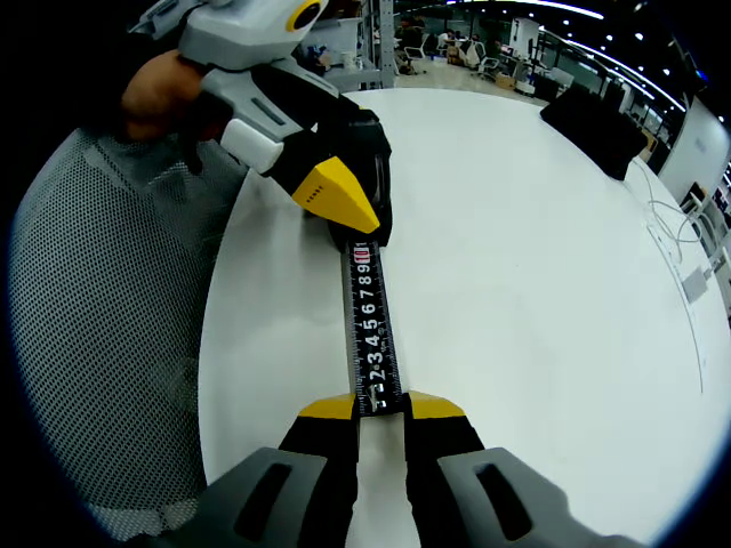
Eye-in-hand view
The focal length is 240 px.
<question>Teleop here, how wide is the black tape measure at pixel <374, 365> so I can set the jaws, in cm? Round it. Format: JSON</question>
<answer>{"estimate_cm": 2}</answer>
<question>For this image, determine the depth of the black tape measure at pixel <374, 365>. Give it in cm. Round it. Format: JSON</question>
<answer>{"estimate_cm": 12}</answer>
